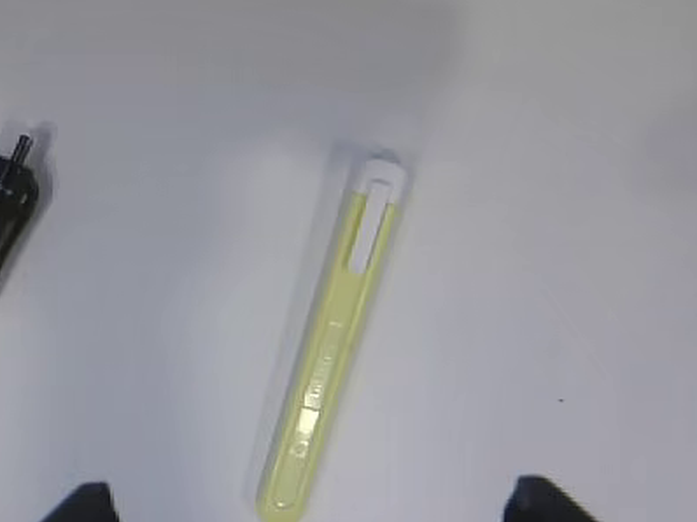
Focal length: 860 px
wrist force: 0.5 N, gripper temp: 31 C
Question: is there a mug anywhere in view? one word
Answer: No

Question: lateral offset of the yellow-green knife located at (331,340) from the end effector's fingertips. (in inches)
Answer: Right by 0.5 inches

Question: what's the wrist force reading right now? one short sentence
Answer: The wrist force reads 0.5 N.

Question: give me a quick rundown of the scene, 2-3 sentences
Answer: A slim yellow-green tool with a white end and clip lies at a slant on a plain pale surface. Part of a black object with a thin tip pokes in at the left edge. Two dark gripper fingertips show along the bottom.

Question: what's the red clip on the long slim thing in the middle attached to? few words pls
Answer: Clip's white, on a yellow-green body

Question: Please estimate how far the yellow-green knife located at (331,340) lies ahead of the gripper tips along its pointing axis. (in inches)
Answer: 6.0 inches

